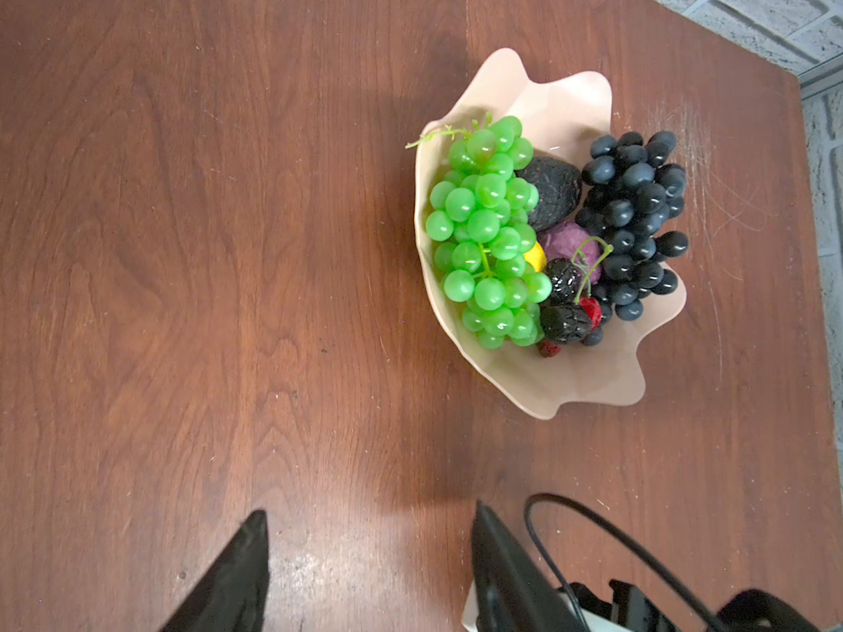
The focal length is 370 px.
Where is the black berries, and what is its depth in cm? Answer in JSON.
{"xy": [563, 279], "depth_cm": 25.5}
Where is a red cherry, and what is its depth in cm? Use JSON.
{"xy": [590, 309], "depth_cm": 26.6}
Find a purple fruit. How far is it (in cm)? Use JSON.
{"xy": [565, 240], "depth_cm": 28.4}
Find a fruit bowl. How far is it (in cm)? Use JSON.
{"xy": [568, 392], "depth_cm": 27.6}
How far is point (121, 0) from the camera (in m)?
0.235
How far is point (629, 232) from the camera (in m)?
0.267
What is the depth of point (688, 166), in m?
0.433
